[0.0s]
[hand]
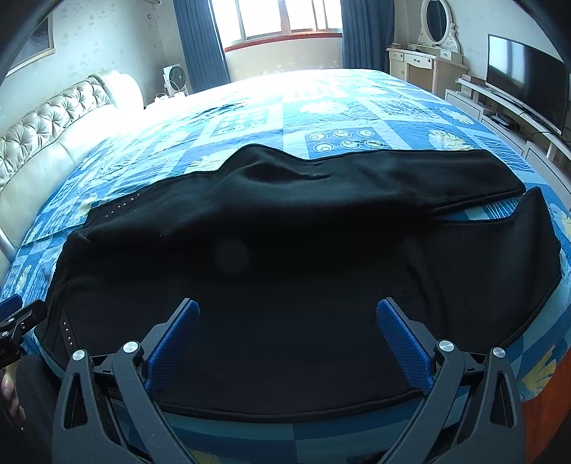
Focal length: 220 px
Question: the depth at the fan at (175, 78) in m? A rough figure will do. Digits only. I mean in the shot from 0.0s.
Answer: 1.80

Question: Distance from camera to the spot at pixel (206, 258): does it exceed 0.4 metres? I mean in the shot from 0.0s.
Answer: No

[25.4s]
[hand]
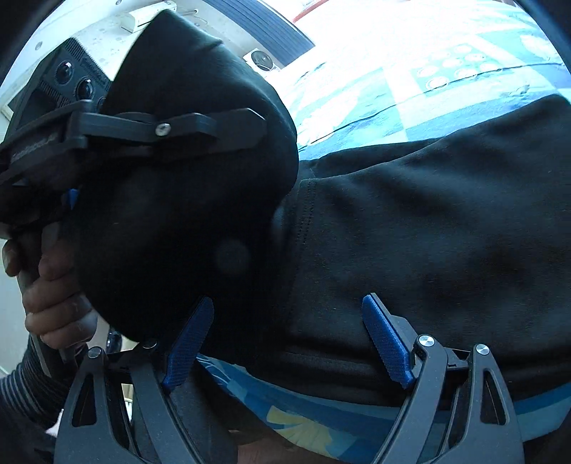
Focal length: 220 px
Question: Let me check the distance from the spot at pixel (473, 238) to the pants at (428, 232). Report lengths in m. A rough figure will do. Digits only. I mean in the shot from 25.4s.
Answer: 0.03

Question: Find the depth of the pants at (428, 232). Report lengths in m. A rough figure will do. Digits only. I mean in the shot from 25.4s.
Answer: 0.11

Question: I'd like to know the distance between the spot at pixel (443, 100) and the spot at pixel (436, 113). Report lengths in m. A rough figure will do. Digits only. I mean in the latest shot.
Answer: 0.03

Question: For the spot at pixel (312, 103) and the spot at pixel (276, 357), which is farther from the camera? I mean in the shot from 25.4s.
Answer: spot at pixel (312, 103)

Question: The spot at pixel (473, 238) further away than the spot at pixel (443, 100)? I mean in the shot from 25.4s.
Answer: No

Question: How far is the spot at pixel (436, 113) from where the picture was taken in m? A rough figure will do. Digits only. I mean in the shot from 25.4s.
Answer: 0.16

